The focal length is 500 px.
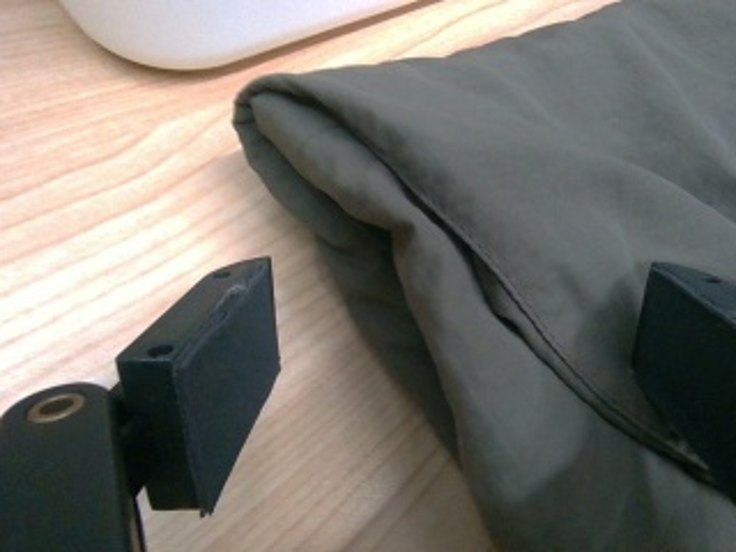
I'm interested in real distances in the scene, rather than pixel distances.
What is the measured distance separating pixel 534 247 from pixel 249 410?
61 millimetres

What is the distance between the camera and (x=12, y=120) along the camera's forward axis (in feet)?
0.469

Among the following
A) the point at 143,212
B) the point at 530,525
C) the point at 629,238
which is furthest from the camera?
the point at 143,212

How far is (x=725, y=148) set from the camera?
148mm

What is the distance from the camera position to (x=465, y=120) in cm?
10.9

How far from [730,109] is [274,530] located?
0.192 m

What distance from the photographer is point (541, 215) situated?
0.328ft

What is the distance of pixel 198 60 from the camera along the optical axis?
0.506 feet

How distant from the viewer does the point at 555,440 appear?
8.8cm

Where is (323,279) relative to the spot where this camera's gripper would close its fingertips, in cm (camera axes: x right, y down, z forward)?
(-3.0, -0.6, 0.8)

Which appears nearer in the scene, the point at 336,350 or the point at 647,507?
the point at 647,507

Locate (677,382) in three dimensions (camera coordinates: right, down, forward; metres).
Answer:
(0.054, 0.019, 0.082)

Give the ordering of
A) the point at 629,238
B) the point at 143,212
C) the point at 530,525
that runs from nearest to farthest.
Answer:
the point at 530,525
the point at 629,238
the point at 143,212

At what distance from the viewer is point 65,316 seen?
0.118 m

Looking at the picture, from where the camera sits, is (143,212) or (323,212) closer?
(323,212)

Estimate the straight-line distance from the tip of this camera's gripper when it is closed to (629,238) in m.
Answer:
0.044

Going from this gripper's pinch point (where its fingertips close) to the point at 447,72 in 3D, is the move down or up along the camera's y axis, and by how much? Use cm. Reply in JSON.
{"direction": "up", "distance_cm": 6.4}

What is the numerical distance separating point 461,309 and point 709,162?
4.44 inches

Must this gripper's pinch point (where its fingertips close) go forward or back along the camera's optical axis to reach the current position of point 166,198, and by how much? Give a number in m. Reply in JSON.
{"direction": "forward", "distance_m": 0.025}

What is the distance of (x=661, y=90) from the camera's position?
0.510 ft

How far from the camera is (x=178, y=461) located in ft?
0.220

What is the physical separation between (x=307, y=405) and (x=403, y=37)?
0.137m

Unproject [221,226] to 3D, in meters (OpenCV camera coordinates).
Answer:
(-0.038, -0.013, 0.134)

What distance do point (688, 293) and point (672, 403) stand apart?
2.0cm

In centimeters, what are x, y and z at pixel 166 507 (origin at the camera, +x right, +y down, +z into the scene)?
(-2.7, 3.1, 7.0)

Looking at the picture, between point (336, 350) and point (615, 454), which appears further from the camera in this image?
point (336, 350)

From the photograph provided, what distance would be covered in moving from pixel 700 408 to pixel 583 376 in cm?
2.1
